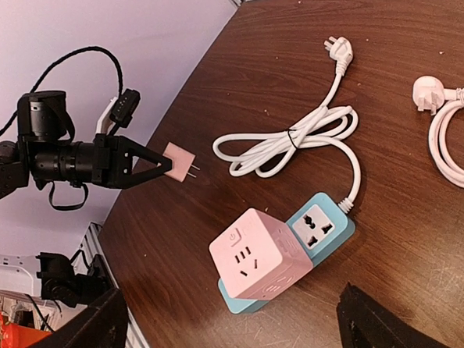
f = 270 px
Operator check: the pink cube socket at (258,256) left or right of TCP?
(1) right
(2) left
1
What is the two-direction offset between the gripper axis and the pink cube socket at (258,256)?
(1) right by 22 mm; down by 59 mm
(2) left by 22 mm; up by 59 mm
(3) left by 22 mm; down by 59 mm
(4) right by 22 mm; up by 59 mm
1
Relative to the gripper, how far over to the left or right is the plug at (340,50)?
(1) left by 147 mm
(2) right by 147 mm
2
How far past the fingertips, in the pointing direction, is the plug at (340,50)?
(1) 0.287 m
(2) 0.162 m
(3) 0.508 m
1
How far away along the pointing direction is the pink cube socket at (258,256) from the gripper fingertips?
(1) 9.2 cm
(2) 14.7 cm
1
